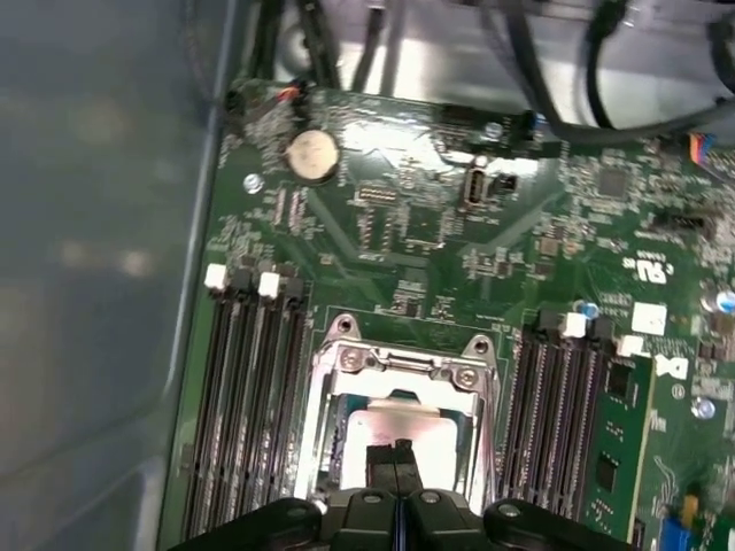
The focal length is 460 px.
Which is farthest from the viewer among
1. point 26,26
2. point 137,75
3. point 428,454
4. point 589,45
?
point 589,45

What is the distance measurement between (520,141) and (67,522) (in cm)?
20.4

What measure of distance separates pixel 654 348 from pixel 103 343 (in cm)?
20.1

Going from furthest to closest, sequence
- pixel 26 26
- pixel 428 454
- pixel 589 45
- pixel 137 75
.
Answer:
pixel 589 45 → pixel 428 454 → pixel 137 75 → pixel 26 26

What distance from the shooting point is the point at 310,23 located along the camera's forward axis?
0.197 meters

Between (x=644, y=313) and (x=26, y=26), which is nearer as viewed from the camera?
(x=26, y=26)

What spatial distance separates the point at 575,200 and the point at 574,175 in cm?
1.0

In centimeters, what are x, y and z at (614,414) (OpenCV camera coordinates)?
(9.2, 5.0, 16.7)

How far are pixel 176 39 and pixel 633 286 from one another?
0.193 m

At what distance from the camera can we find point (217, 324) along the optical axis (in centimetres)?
18.3

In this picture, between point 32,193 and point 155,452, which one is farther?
point 155,452

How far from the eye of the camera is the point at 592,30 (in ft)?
0.652

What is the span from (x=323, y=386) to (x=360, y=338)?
2.4cm

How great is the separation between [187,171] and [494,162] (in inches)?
4.76

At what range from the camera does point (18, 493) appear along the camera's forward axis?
0.107 m

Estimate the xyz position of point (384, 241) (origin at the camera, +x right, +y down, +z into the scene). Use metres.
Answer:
(0.008, -0.016, 0.187)

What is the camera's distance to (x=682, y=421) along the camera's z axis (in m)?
0.183

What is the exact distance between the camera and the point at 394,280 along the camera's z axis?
18.6 cm

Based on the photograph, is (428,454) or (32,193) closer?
(32,193)

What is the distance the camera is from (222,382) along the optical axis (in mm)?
184

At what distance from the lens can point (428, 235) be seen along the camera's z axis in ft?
0.613

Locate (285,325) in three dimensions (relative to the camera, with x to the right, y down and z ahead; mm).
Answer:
(-32, 18, 183)

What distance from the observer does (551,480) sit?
18.0 cm
